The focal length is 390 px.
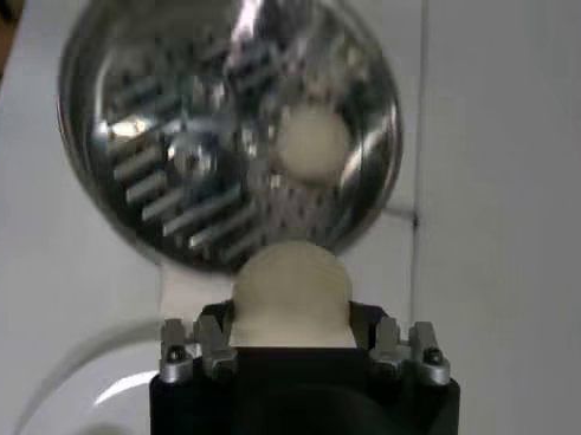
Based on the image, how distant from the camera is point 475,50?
70.6 cm

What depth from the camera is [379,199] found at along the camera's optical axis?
350 millimetres

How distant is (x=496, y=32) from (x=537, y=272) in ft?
1.44

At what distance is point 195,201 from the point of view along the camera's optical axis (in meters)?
0.37

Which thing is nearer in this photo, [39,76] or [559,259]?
[39,76]

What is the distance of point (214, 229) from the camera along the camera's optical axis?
368 millimetres

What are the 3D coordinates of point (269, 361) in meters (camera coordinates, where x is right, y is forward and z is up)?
(-0.009, 0.156, -0.058)

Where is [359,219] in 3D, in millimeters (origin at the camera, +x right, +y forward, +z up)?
(61, 348, -2)

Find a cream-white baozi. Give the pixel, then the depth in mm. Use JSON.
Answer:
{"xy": [290, 293], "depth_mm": 216}

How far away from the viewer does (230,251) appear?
366 mm

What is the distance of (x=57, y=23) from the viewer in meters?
0.51

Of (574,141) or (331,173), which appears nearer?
(331,173)

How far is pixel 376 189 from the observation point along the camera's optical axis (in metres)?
0.35

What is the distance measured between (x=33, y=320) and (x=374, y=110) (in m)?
0.45

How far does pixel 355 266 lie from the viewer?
1.871ft

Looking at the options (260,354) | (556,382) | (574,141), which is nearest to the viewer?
(260,354)

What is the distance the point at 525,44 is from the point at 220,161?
2.234 feet

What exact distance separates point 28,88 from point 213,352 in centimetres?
50.4
